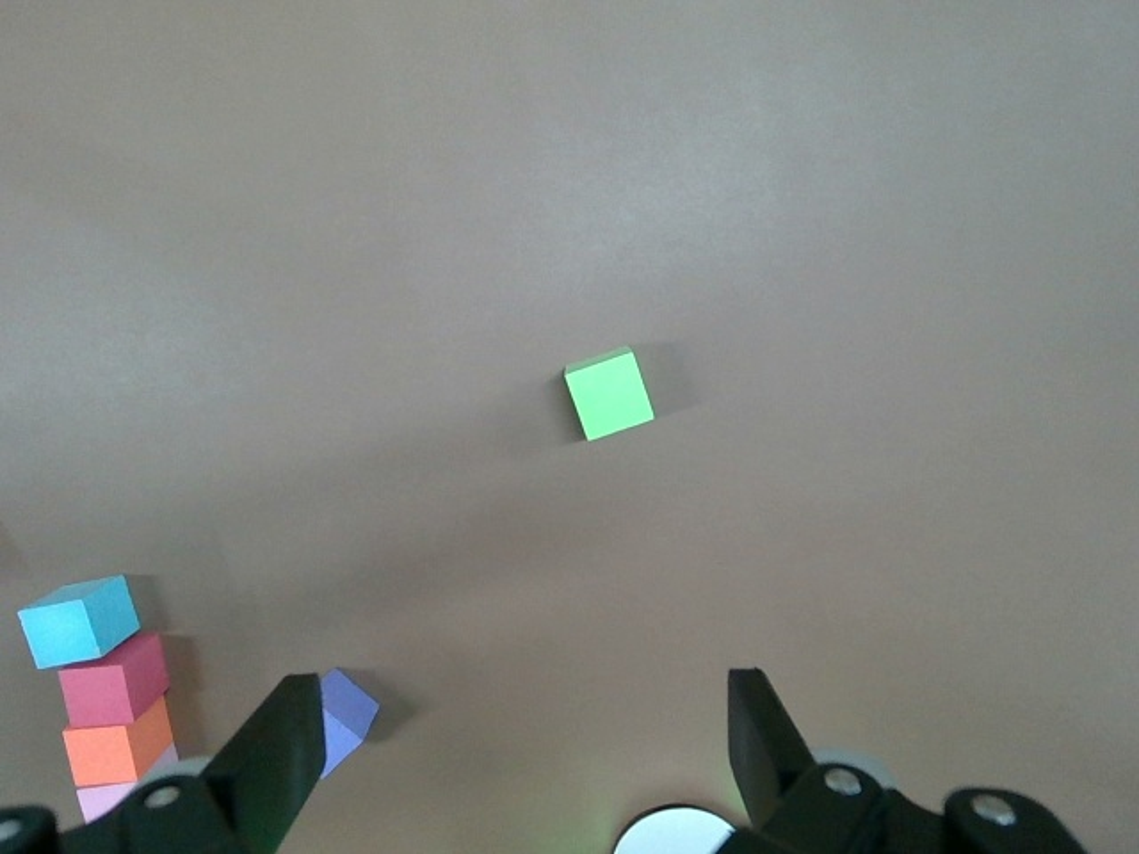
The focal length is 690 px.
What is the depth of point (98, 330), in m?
0.631
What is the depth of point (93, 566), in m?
0.675
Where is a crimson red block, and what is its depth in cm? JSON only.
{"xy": [113, 689], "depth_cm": 63.3}
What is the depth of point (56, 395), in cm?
64.3
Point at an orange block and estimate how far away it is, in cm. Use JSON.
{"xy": [109, 755], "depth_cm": 64.3}
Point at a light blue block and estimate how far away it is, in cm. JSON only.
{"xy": [80, 621], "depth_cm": 61.9}
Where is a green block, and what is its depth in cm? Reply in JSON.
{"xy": [607, 386], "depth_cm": 58.4}
